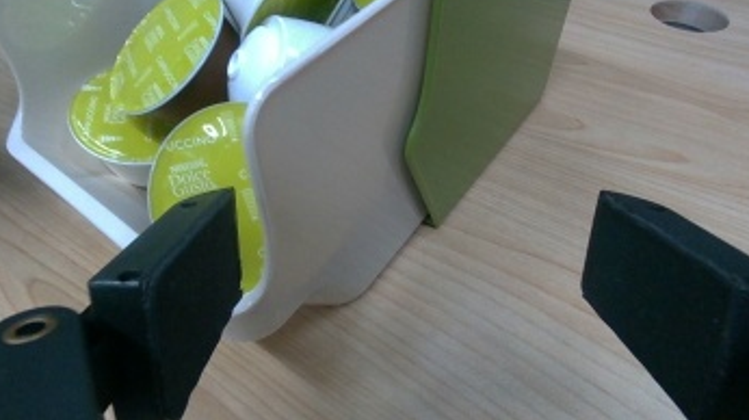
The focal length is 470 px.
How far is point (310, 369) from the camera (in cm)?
16.5
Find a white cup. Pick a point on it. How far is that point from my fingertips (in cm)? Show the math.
Where the fingertips would meet: at (402, 224), depth ≈ 11.2 cm
White cup: at (280, 40), depth ≈ 13.9 cm
Forward = object depth - fingertip depth = 13.9 - 11.2 = 2.7 cm
Right of the fingertips ≈ -3.4 cm
Down from the fingertips ≈ -5.3 cm
Total distance = sqrt(forward^2 + right^2 + down^2) = sqrt(2.7^2 + (-3.4)^2 + (-5.3)^2) = 6.9 cm
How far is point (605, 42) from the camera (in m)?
0.31
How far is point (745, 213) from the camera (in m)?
0.21
